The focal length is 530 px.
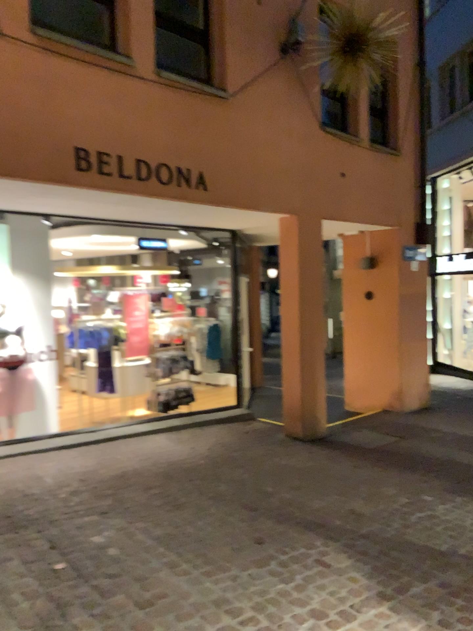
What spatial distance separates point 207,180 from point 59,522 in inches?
121

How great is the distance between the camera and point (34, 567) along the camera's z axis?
2.90 metres

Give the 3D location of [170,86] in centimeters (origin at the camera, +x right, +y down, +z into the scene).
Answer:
(-57, -195, 464)

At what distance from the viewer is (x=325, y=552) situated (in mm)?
3262

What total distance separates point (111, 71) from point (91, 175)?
0.86m

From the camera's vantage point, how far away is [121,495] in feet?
13.2

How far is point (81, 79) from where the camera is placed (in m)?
4.00

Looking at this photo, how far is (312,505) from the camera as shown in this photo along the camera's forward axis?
405 centimetres

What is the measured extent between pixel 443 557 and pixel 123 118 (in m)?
3.91

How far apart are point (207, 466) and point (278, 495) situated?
90 centimetres

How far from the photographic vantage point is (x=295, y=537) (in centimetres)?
345

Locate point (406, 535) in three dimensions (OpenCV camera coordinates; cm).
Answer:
(116, 154, 359)

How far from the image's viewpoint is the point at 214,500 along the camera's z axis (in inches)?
158

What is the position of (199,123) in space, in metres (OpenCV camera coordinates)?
(-0.33, -1.71, 4.88)

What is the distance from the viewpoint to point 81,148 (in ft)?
13.1

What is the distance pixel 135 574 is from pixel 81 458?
2.23 m

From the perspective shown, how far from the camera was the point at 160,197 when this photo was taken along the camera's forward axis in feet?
14.9
